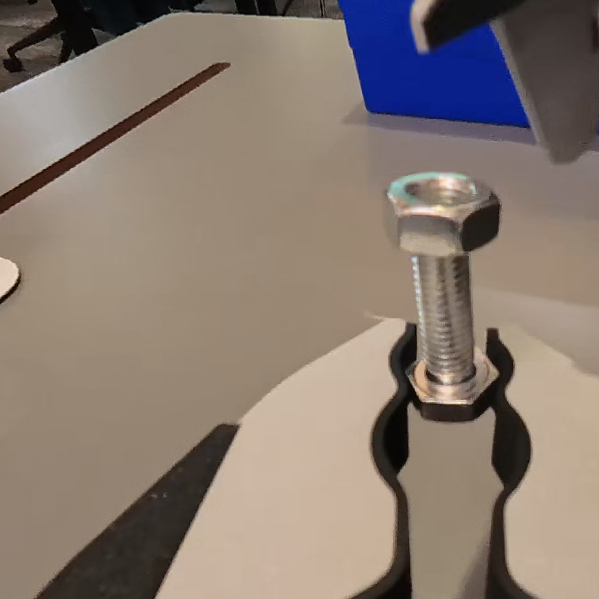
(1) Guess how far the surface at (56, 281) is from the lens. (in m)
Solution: 0.397m
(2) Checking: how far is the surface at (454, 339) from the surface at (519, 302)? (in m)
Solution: 0.214m
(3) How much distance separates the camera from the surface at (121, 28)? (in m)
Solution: 3.013m
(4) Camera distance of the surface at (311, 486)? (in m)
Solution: 0.083m
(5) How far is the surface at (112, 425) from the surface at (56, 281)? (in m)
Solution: 0.134m
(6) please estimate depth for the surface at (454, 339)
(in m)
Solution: 0.105m
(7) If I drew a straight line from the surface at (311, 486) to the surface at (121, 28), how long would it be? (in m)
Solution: 3.210m
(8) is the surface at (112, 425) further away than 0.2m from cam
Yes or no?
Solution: Yes
